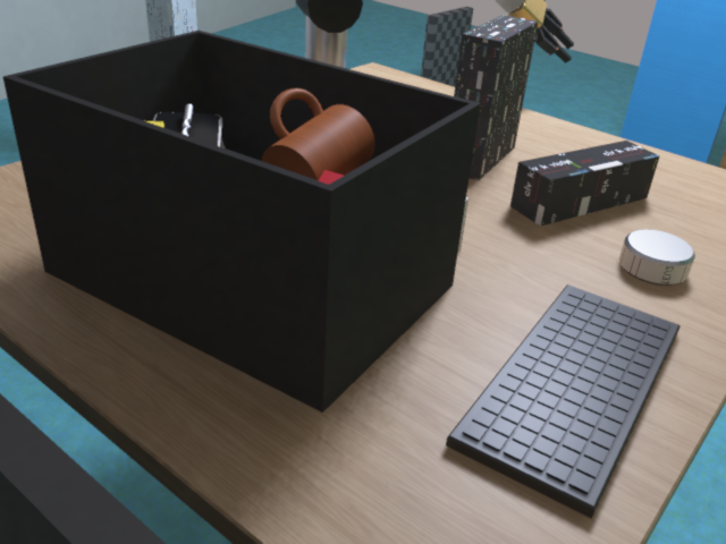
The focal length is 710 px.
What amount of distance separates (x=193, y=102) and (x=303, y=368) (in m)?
0.433

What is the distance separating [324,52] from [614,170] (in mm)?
534

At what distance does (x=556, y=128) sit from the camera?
1292 millimetres

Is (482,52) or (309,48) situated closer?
(482,52)

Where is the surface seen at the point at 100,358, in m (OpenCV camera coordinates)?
(-0.249, 0.083, 0.679)

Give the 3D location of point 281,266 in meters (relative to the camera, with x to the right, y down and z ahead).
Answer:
(-0.066, -0.004, 0.580)

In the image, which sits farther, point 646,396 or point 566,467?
point 646,396

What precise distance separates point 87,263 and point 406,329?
0.338 metres

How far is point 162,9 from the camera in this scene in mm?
2393

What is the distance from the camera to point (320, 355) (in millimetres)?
601

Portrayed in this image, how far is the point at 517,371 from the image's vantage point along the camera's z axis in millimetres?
671

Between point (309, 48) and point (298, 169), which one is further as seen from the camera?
point (309, 48)

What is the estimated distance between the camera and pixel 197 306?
667 mm

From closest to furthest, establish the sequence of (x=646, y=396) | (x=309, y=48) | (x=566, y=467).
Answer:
(x=566, y=467)
(x=646, y=396)
(x=309, y=48)

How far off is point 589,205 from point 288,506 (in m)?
0.647

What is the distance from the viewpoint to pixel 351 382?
0.664 metres

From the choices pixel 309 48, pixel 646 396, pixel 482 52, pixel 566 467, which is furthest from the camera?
pixel 309 48

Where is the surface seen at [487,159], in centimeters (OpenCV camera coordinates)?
(19.0, -17.3, 107.5)

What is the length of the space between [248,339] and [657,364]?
1.319 ft

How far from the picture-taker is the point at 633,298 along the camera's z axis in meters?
0.822

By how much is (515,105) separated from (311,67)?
1.470 feet

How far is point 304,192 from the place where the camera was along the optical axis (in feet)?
1.741

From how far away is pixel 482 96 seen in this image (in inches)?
39.78
